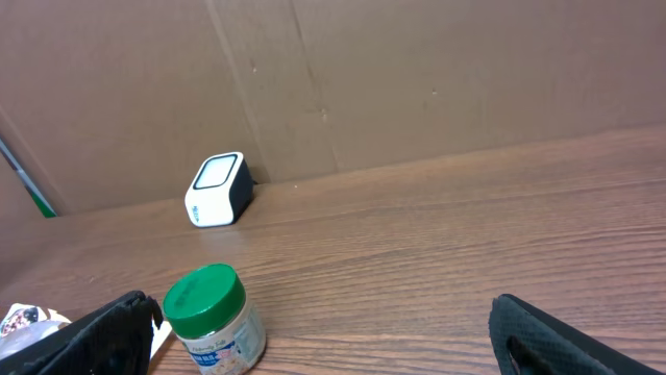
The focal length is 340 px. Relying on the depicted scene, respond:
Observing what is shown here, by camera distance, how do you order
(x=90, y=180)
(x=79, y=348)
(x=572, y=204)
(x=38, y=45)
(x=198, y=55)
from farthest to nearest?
1. (x=90, y=180)
2. (x=38, y=45)
3. (x=198, y=55)
4. (x=572, y=204)
5. (x=79, y=348)

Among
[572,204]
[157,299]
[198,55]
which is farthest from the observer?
[198,55]

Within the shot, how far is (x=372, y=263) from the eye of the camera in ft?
1.307

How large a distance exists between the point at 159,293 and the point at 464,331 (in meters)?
0.382

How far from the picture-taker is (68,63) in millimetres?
682

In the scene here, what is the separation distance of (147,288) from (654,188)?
0.652 m

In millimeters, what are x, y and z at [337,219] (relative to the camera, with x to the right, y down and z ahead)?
(6, 47, 507)

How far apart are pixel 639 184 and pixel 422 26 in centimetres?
35.3

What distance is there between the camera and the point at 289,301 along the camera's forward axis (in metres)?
0.376

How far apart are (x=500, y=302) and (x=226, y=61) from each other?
0.626 metres

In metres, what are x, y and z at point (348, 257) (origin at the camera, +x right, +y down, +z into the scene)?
(0.019, 0.087, 0.418)

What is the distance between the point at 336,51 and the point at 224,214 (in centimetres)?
33.2

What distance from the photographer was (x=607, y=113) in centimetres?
52.2

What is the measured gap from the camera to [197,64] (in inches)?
24.49

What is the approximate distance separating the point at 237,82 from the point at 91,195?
0.539 m

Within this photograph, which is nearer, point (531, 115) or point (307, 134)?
point (531, 115)

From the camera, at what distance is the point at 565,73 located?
0.508 metres

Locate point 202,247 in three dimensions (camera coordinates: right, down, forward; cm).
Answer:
(-20.8, 9.5, 53.5)

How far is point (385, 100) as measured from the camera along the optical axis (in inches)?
22.98

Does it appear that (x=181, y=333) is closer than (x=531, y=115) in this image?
Yes

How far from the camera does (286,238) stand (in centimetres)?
49.8

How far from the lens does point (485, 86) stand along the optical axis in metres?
0.541

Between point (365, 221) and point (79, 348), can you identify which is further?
point (365, 221)
